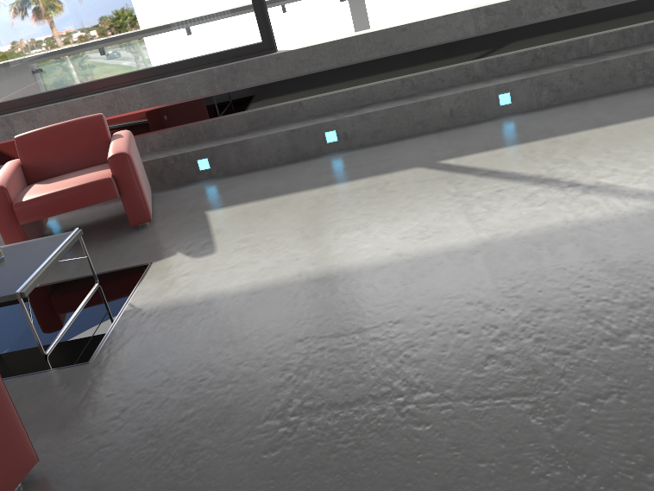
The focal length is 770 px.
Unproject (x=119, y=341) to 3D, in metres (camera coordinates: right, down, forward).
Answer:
(-1.22, 0.56, 4.51)

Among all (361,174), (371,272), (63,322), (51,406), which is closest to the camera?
(51,406)

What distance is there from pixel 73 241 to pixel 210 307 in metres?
1.18

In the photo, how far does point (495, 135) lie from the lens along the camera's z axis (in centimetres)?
660

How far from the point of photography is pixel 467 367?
134 inches

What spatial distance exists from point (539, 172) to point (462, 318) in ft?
6.86

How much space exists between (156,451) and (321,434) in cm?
75

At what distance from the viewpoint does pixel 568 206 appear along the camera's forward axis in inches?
189

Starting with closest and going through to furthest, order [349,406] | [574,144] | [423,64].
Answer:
[349,406]
[574,144]
[423,64]

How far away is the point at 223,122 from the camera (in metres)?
7.64

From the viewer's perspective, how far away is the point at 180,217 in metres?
6.49

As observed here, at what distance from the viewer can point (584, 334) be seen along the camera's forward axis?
3423 mm

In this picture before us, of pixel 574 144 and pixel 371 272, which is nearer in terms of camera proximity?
pixel 371 272

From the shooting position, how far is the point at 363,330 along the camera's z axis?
12.9 feet

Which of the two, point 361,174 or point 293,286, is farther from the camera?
point 361,174

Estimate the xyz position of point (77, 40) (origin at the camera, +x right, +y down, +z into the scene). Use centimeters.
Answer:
(-245, -202, 758)

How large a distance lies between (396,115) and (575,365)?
14.2 ft

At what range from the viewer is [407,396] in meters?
3.30

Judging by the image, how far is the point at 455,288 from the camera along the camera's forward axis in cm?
413

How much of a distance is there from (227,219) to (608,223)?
299cm

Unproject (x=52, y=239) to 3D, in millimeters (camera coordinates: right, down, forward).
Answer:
(-1871, -41, 5255)

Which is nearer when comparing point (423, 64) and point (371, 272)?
point (371, 272)

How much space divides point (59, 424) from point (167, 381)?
1.80 ft
